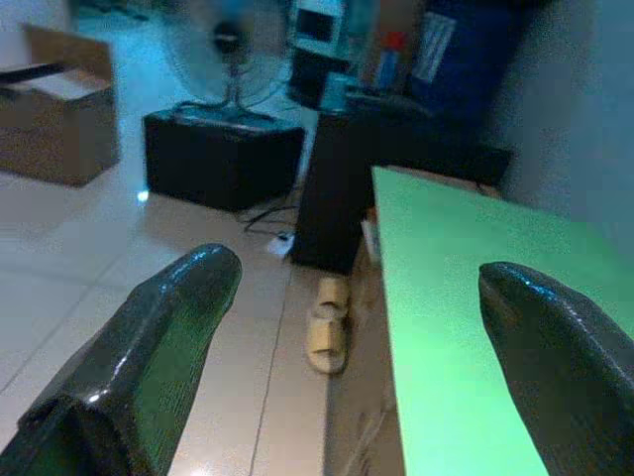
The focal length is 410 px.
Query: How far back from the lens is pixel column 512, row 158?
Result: ~103.9 centimetres
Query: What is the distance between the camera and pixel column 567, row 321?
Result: ~7.1 centimetres
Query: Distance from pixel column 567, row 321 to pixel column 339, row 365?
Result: ~96.4 centimetres
